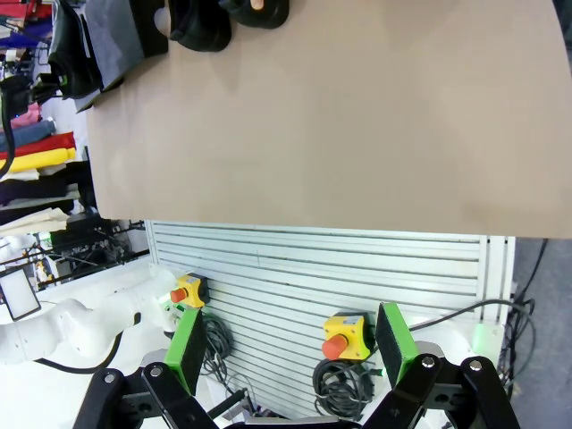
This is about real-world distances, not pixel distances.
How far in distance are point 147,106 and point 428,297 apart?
704mm

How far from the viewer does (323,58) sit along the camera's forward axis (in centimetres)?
39.5

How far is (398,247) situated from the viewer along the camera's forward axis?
537 mm

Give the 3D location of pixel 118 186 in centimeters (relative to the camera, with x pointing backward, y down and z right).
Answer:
(-83.5, -9.8, -47.4)

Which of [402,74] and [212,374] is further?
[212,374]

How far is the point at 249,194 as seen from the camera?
1.740 ft

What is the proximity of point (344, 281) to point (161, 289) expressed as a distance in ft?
1.958

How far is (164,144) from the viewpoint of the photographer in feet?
2.129

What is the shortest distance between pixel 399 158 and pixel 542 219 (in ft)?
0.613

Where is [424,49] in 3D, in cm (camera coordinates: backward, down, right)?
(-31.5, -19.8, 16.1)

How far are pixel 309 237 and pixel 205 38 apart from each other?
41.5 centimetres

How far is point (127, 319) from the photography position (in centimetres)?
83.8

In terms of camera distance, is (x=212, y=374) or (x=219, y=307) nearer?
(x=219, y=307)

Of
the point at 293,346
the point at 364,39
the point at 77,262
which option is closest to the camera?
the point at 364,39

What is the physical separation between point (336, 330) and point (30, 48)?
201.49 inches

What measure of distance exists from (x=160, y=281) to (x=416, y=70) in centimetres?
90.7

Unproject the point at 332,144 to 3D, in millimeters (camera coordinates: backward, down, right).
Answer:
(-419, -101, 63)

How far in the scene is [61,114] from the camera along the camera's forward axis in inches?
106.56

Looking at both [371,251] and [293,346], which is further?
[293,346]

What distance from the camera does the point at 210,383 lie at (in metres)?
1.036

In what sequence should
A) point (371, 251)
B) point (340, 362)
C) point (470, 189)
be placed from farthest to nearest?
point (340, 362), point (371, 251), point (470, 189)

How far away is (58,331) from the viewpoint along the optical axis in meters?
0.676

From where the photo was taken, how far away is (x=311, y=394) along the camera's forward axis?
2.468 ft
